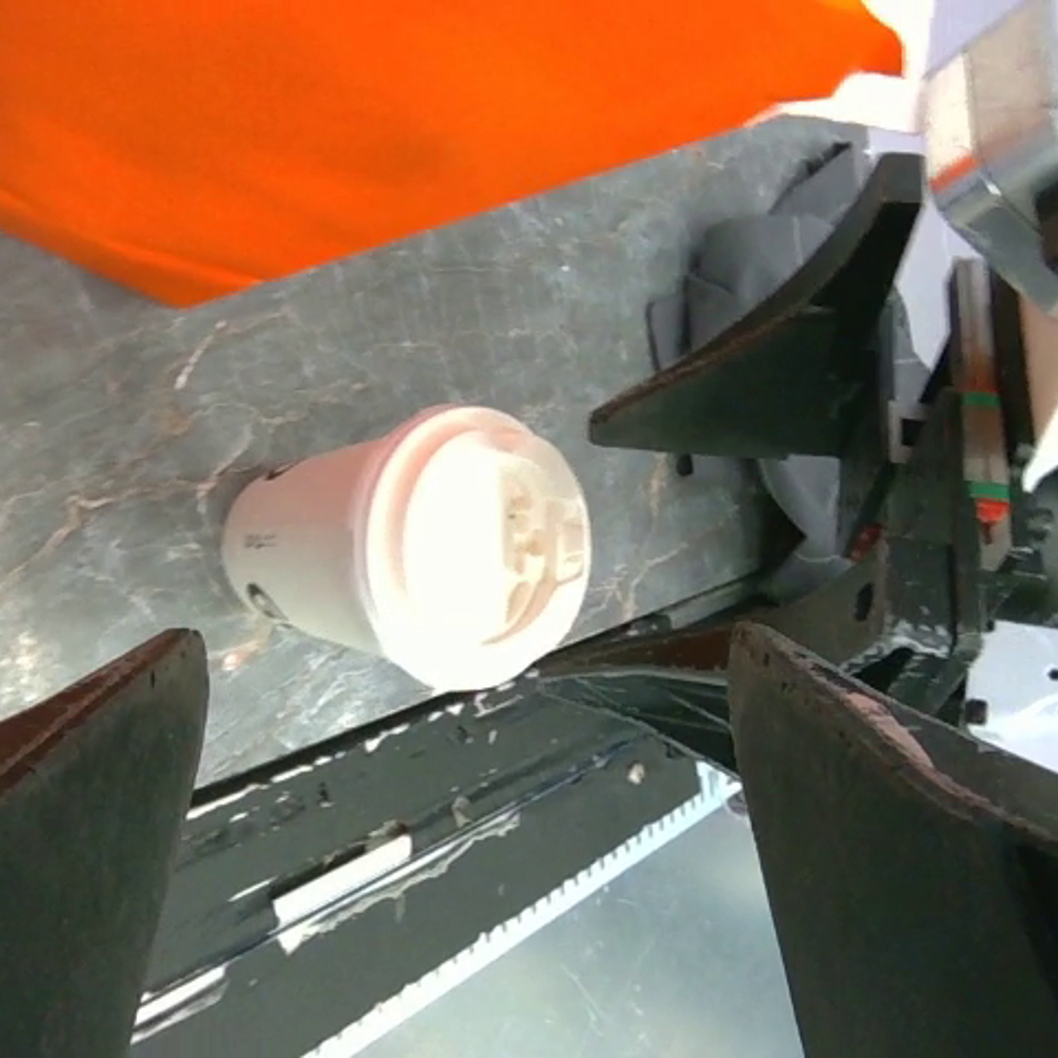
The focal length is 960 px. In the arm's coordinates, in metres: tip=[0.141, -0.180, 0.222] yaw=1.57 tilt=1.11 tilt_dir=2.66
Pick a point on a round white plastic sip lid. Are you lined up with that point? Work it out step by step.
Round white plastic sip lid: pixel (477, 549)
Going straight down, the gripper lands at: (6, 608)
Error right in the image: about 0.099 m
Error up in the image: about 0.017 m
Image right, in the arm's axes = (cos(yaw), sin(yaw)) = (cos(1.57), sin(1.57)) = (0.001, 1.000)
Image up, in the arm's axes = (-sin(yaw), cos(yaw)) = (-1.000, 0.001)
Move = error right * image right + error up * image up = 0.099 * (0.001, 1.000) + 0.017 * (-1.000, 0.001) = (-0.017, 0.099) m
Target = tip + move = (0.141, -0.180) + (-0.017, 0.099) = (0.124, -0.081) m
Length of the move = sqrt((-0.017)^2 + 0.099^2) = 0.100 m
Lined up (within 0.02 m)? 0.100 >= 0.02, so no
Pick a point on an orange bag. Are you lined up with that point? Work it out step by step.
Orange bag: pixel (223, 142)
Going straight down, the gripper lands at: (6, 608)
Error right in the image: about 0.001 m
Error up in the image: about 0.107 m
Image right, in the arm's axes = (cos(yaw), sin(yaw)) = (cos(1.57), sin(1.57)) = (0.001, 1.000)
Image up, in the arm's axes = (-sin(yaw), cos(yaw)) = (-1.000, 0.001)
Move = error right * image right + error up * image up = 0.001 * (0.001, 1.000) + 0.107 * (-1.000, 0.001) = (-0.107, 0.001) m
Target = tip + move = (0.141, -0.180) + (-0.107, 0.001) = (0.034, -0.179) m
Length of the move = sqrt((-0.107)^2 + 0.001^2) = 0.107 m
Lined up (within 0.02 m)? 0.107 >= 0.02, so no
